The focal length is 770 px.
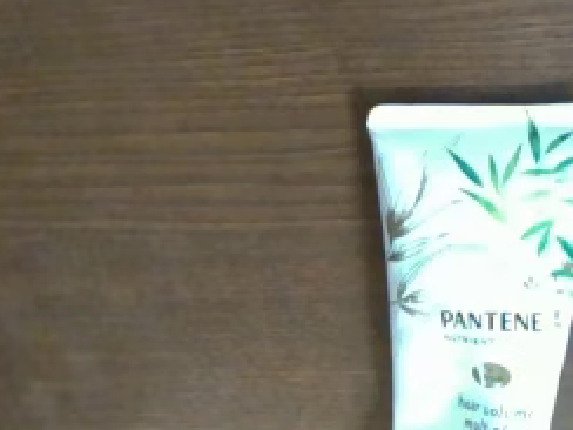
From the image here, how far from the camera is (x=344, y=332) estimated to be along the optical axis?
271 mm

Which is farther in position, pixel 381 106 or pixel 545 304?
pixel 381 106

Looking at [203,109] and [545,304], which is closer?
[545,304]

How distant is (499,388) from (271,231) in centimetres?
9.4

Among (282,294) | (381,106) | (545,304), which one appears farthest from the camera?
(282,294)

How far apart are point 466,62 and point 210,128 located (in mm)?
90

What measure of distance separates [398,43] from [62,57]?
0.382 ft

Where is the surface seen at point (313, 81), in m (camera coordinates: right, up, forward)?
(0.010, 0.045, 0.260)

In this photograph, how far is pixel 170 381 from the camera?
0.932ft

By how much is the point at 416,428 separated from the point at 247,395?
6.6 centimetres

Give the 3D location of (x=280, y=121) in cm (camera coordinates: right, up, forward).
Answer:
(-0.2, 3.2, 26.4)

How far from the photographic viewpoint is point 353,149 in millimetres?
262

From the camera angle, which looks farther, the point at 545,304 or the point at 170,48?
the point at 170,48

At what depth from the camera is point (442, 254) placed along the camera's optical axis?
9.29 inches

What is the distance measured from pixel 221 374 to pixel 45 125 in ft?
0.36

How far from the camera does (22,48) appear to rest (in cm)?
27.4

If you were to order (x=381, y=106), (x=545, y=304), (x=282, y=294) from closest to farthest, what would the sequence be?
(x=545, y=304) → (x=381, y=106) → (x=282, y=294)

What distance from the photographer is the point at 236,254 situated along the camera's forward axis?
0.27 meters

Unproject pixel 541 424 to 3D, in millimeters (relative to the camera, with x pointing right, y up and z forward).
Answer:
(78, -64, 227)

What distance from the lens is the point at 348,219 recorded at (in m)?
0.27

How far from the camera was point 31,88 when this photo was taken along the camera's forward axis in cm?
27.6

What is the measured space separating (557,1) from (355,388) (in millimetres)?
150

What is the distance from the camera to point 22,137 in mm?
279
